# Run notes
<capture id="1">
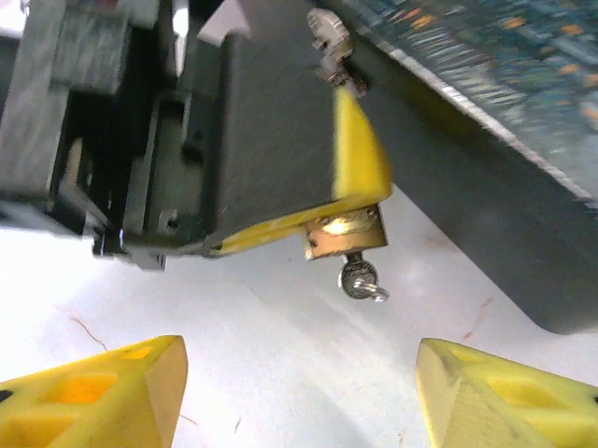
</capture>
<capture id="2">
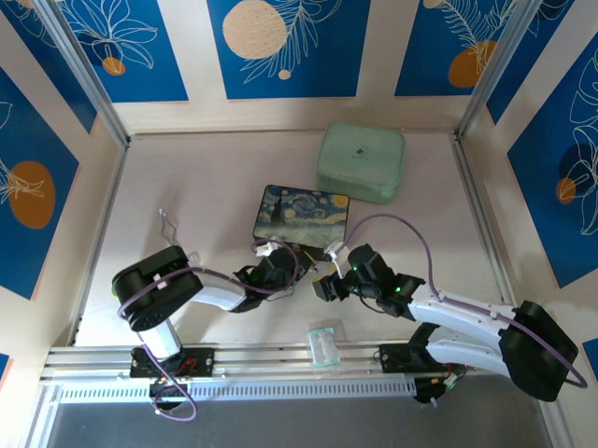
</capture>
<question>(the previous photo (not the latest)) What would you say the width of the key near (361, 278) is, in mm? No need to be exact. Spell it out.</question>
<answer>thirteen millimetres</answer>
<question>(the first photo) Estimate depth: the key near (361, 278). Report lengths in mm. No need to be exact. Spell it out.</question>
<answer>one hundred twenty-eight millimetres</answer>
